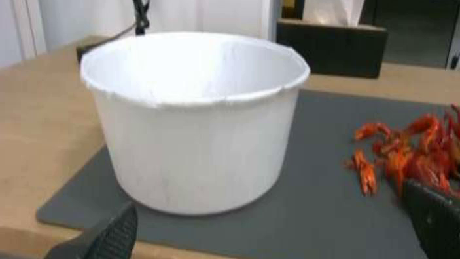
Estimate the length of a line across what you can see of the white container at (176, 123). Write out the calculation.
True size: about 18.1 cm
Edges: (101, 123), (290, 123)
Size in the image = 290 - 101 = 189 px
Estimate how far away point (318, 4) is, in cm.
68.2
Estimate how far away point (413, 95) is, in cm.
62.6
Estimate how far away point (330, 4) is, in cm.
68.2
